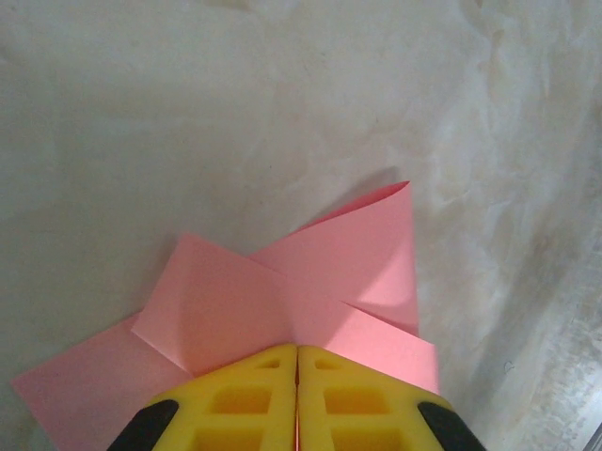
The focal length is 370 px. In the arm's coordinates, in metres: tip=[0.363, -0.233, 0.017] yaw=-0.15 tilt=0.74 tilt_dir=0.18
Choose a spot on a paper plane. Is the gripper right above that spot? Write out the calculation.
Paper plane: at (329, 272)
Going straight down, the gripper lands at: (293, 360)
Gap right in the picture ~ 0.011 m
Gap up in the picture ~ 0.022 m
Picture right, in the arm's axes = (cos(yaw), sin(yaw)) = (cos(-0.15), sin(-0.15)) = (0.989, -0.149)
Picture up, in the arm's axes = (-sin(yaw), cos(yaw)) = (0.149, 0.989)
Move = gap right * picture right + gap up * picture up = 0.011 * (0.989, -0.149) + 0.022 * (0.149, 0.989) = (0.014, 0.020) m
New position = tip + move = (0.363, -0.233) + (0.014, 0.020) = (0.377, -0.213) m
Distance to move = sqrt(0.014**2 + 0.020**2) = 0.024 m
Lined up (within 0.02 m)? 0.024 >= 0.02, so no
